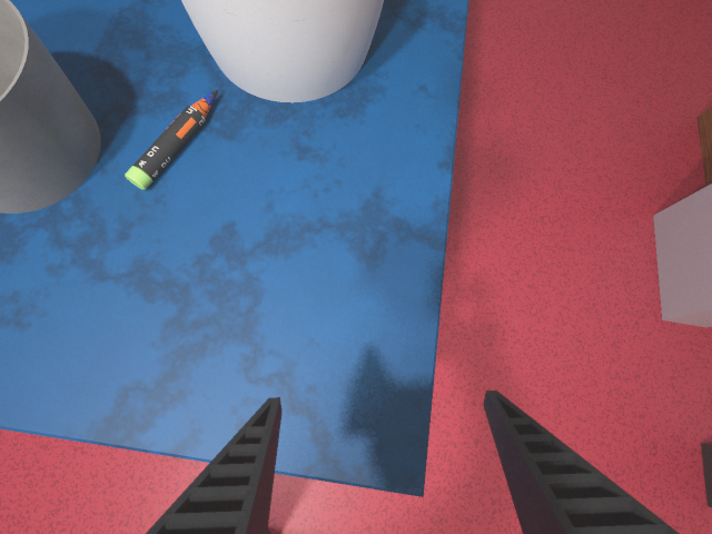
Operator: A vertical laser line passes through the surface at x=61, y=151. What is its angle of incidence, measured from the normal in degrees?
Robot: 85°
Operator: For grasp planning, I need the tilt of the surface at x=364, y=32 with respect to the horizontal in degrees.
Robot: 83°
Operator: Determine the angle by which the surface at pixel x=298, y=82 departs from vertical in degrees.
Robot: 9°
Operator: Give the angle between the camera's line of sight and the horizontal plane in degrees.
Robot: 72°
